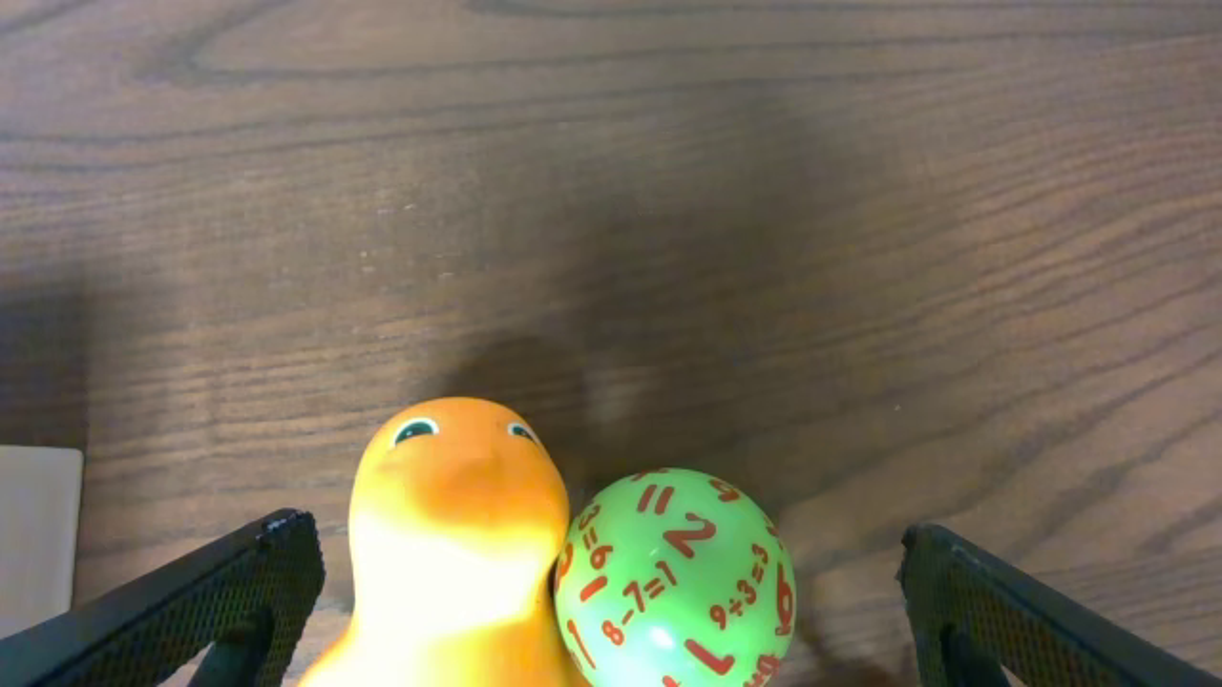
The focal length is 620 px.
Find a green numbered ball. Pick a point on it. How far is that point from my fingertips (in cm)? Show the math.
Where the fingertips would meet: at (604, 568), depth ≈ 9.5 cm
Green numbered ball: at (676, 602), depth ≈ 14.4 cm
Forward = object depth - fingertip depth = 14.4 - 9.5 = 4.9 cm
Right of the fingertips ≈ 1.7 cm
Down from the fingertips ≈ 2.6 cm
Total distance = √(forward² + right² + down²) = √(4.9² + 1.7² + 2.6²) = 5.8 cm
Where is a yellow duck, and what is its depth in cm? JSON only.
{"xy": [461, 499], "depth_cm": 15.2}
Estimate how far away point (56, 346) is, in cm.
22.9
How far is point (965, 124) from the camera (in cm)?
24.7
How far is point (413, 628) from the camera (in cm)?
15.3
